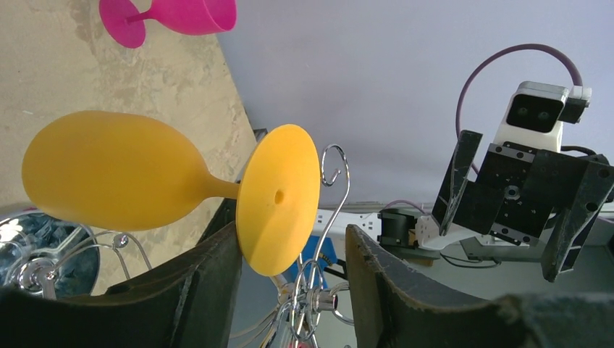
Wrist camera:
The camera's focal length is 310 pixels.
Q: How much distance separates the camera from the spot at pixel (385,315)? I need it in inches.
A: 3.1 in
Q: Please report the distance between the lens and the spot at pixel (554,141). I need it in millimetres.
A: 301 mm
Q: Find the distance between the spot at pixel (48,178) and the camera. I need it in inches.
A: 6.7 in
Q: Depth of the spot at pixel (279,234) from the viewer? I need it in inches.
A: 6.0 in
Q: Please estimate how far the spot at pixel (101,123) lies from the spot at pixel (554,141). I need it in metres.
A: 0.381 m
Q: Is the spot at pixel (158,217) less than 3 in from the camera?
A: no
